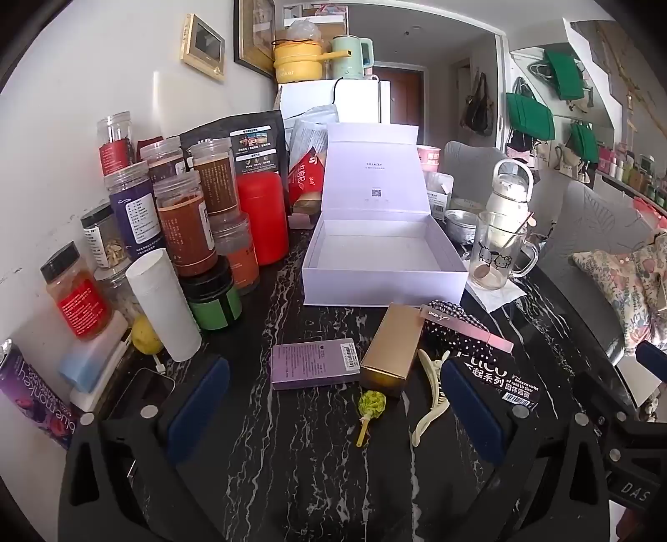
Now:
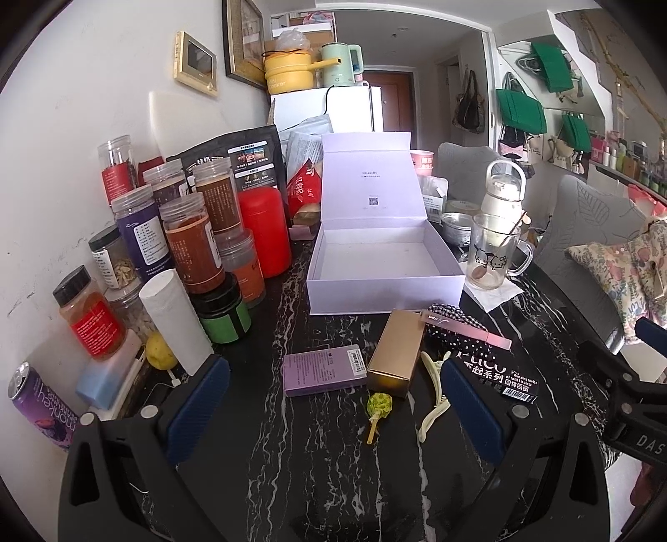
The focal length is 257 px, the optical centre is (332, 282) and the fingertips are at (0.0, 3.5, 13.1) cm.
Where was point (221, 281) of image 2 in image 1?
[213, 264]
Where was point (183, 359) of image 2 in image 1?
[169, 345]
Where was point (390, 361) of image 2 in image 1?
[385, 357]
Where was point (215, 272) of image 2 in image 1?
[206, 254]
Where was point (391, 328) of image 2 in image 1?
[388, 323]
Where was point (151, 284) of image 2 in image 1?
[139, 263]
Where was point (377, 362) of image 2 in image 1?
[372, 358]
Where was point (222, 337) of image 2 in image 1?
[210, 323]
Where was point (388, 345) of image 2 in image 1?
[384, 341]
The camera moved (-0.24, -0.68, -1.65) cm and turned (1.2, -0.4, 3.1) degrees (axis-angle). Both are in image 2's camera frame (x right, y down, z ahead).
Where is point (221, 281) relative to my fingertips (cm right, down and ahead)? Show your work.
In image 1: (213, 264)
Lens distortion: small
Corrected for the turn = (213, 264) rotated by (-1.2, 0.4, -3.1) degrees = (215, 276)
Parallax in x = 215 - 221 = -6 px, too small to triangulate
Depth ≈ 30.9 cm
Right of the camera ≈ -14.3 cm
Down from the camera ≈ -0.2 cm
From the fingertips = (right, down, depth) - fingertips = (-14.3, -0.2, 30.9) - (0.0, 3.5, 13.1) = (-14.3, -3.7, 17.8) cm
Between the fingers? no
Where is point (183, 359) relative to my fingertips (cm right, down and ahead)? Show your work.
In image 1: (169, 345)
Lens distortion: too large to triangulate
Depth ≈ 26.4 cm
Right of the camera ≈ -18.1 cm
Down from the camera ≈ 9.4 cm
From the fingertips = (right, down, depth) - fingertips = (-18.1, 9.4, 26.4) - (0.0, 3.5, 13.1) = (-18.1, 5.9, 13.3) cm
Between the fingers? no
